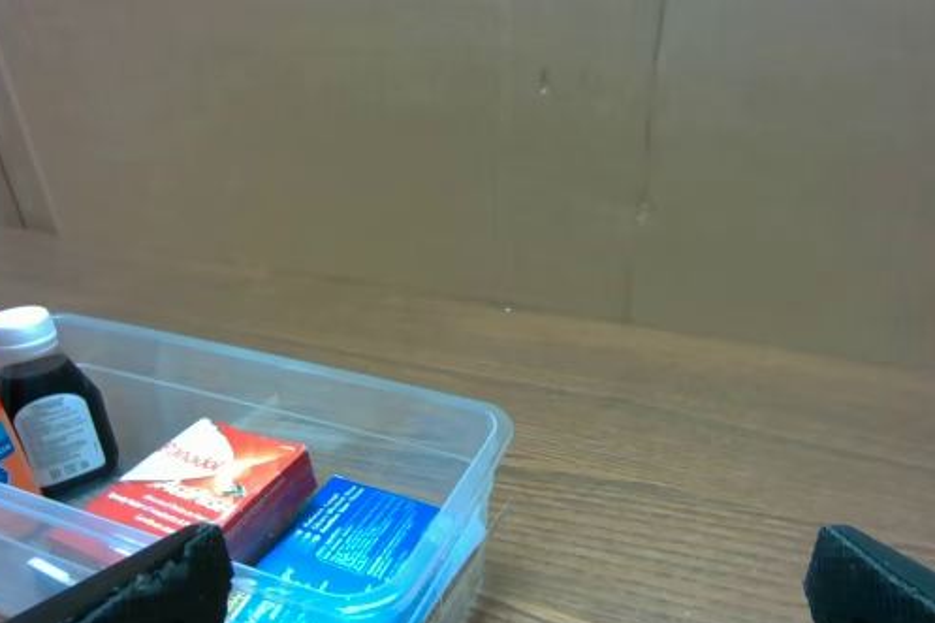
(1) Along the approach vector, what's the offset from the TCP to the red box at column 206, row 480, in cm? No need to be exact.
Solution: 15 cm
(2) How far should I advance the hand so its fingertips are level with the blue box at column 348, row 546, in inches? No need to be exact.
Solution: 6 in
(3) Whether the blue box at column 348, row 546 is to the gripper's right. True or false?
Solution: False
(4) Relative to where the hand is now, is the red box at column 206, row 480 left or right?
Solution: Left
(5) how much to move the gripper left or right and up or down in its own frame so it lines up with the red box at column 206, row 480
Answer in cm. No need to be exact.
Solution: Left by 14 cm and down by 11 cm
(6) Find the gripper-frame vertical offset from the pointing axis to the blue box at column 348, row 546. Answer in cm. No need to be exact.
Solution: Down by 15 cm
